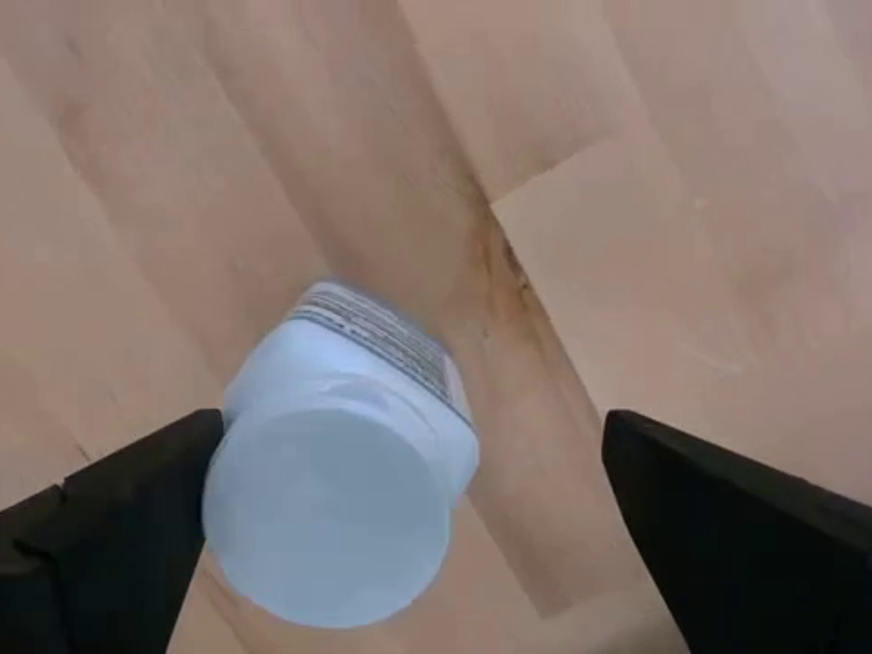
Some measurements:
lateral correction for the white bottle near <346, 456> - left
